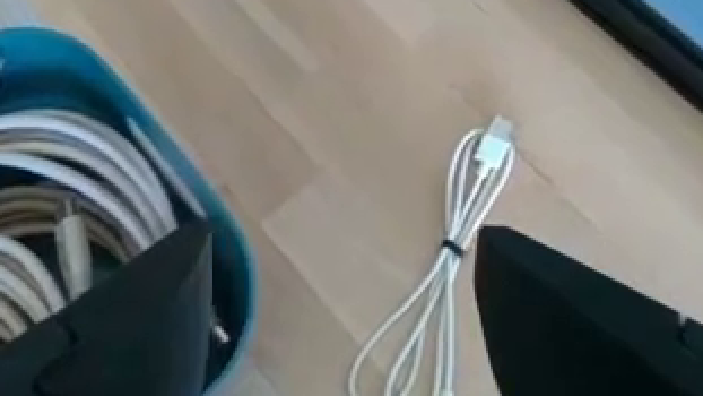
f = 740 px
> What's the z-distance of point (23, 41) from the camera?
0.315 m.
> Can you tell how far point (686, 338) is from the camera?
0.076 m.
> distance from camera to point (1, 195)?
0.344 m.
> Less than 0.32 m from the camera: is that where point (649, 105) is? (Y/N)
N.
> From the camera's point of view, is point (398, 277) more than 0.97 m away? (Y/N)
N.
